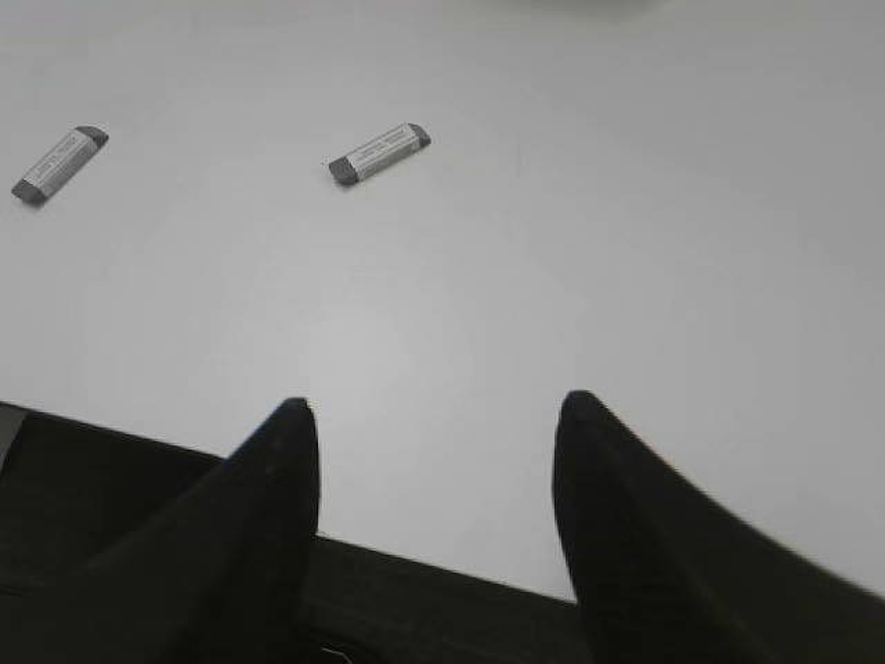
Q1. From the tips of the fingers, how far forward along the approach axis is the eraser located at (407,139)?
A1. Still 31.1 centimetres.

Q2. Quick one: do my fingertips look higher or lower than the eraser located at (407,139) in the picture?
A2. The fingertips are lower in the picture.

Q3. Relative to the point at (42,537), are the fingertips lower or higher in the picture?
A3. The fingertips are higher in the picture.

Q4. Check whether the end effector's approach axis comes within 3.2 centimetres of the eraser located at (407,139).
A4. yep

